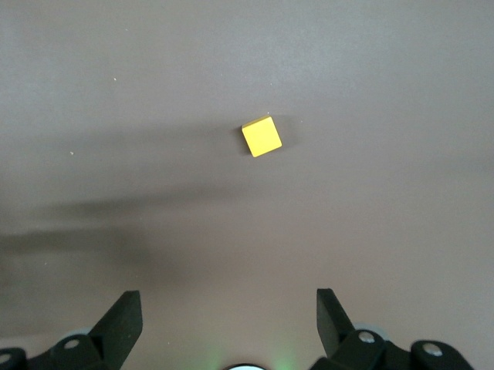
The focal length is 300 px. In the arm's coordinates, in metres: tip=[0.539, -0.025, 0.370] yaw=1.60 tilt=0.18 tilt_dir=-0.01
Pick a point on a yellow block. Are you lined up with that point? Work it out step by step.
Yellow block: pixel (261, 135)
Where the gripper would land: (241, 157)
Error right in the picture ≈ 0.032 m
Error up in the picture ≈ 0.043 m
Picture right, in the arm's axes = (cos(yaw), sin(yaw)) = (cos(1.60), sin(1.60)) = (-0.029, 1.000)
Picture up, in the arm's axes = (-sin(yaw), cos(yaw)) = (-1.000, -0.029)
Move = error right × picture right + error up × picture up = 0.032 × (-0.029, 1.000) + 0.043 × (-1.000, -0.029) = (-0.044, 0.031) m
Target = tip + move = (0.539, -0.025) + (-0.044, 0.031) = (0.495, 0.006) m
Distance to move = √((-0.044)² + 0.031²) = 0.054 m
Lined up (within 0.02 m)? 0.054 ≥ 0.02, so no
